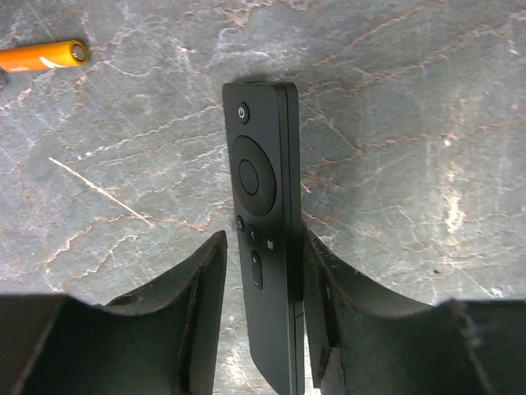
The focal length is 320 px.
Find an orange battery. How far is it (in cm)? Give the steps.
Pixel: (45, 56)
Endpoints: (42, 45), (45, 69)
Size in pixels = √((45 - 42)² + (69 - 45)²) = 24 px
Actual size ≈ 1.0 cm
Distance from the camera = focal length × actual size / size in pixels = 320 × 1.0 / 24 = 13.3 cm
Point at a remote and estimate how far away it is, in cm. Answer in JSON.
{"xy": [259, 165], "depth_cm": 12.2}
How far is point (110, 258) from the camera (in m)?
0.19
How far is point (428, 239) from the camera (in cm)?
13.6
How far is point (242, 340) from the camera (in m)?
0.19
